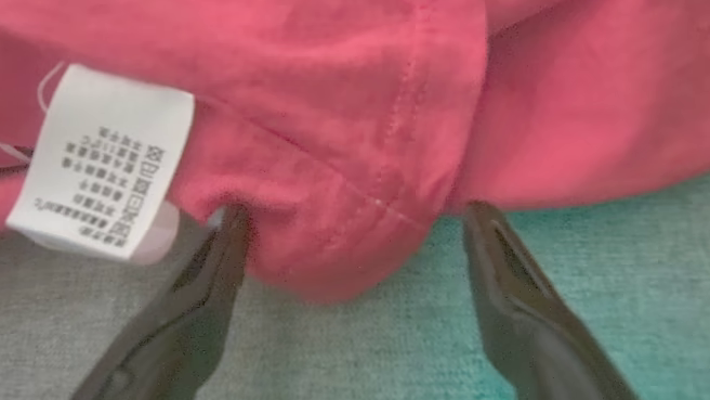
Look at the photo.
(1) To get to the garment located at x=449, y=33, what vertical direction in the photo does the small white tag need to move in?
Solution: up
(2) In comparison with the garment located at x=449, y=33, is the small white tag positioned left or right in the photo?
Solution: left
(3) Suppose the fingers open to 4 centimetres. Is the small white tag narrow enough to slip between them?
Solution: yes
